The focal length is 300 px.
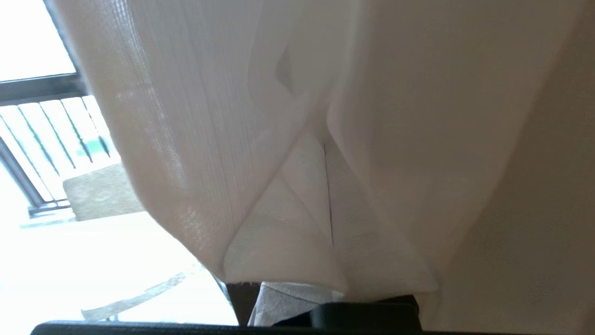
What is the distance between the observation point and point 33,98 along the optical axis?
1.695m

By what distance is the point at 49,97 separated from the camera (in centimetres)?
170.3

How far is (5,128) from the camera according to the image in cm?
174.3

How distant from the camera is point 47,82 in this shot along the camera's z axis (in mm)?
1670

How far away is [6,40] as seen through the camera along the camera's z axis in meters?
1.572

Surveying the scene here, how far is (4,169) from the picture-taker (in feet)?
6.021

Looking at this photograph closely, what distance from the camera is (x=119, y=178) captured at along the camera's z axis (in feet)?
4.966

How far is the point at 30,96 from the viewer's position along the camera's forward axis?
66.47 inches

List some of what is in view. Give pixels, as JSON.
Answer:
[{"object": "white sheer", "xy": [209, 117]}]
